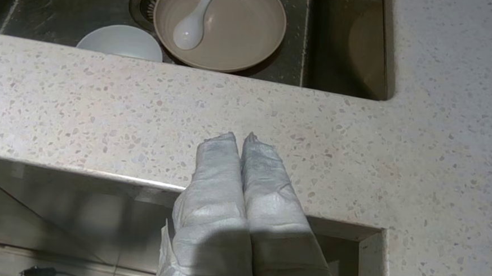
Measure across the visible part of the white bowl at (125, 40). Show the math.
Physical size ≈ 10.6 cm
Endpoints: (87, 34), (159, 46)
Size in pixels = √((159 - 87)² + (46 - 34)²) = 73 px
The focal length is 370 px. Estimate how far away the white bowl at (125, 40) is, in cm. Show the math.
Distance from the camera = focal length × physical size / size in pixels = 370 × 10.6 / 73 = 53.7 cm
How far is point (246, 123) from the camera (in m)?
0.273
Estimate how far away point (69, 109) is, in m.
0.272
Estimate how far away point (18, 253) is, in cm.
105.7
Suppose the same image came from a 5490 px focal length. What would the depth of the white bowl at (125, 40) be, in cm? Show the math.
Distance from the camera = focal length × physical size / size in pixels = 5490 × 10.6 / 73 = 797.2 cm
